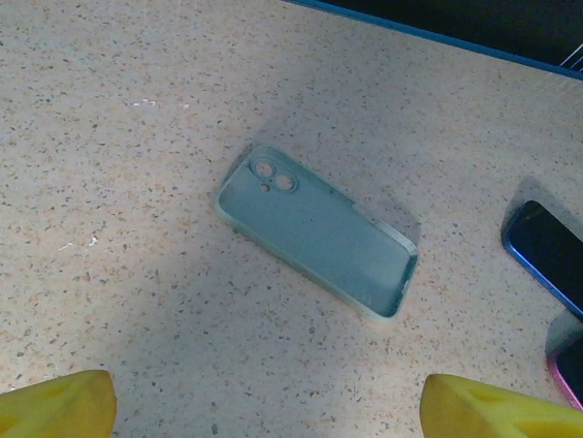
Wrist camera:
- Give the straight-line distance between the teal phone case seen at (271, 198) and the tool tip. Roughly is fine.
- 0.21 m
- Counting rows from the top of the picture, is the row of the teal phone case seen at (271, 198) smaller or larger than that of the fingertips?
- smaller
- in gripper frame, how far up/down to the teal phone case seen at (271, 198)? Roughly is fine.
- 0.03 m down
